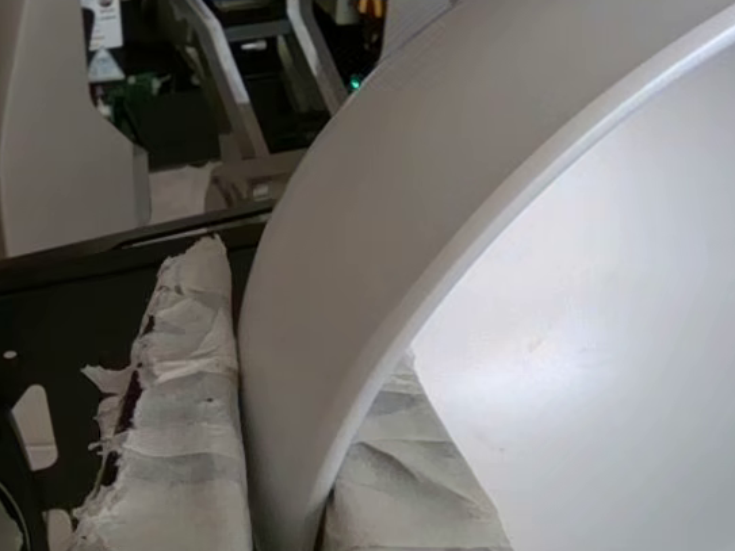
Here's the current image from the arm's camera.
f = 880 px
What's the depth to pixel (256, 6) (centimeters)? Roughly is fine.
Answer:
93 centimeters
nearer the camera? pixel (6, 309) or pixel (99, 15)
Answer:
Pixel (6, 309)
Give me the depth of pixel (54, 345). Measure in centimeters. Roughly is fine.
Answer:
26 centimeters
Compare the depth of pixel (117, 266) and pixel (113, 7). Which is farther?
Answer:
Pixel (113, 7)
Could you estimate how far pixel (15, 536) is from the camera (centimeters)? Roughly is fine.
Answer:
22 centimeters
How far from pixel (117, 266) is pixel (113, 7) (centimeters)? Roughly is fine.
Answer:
69 centimeters
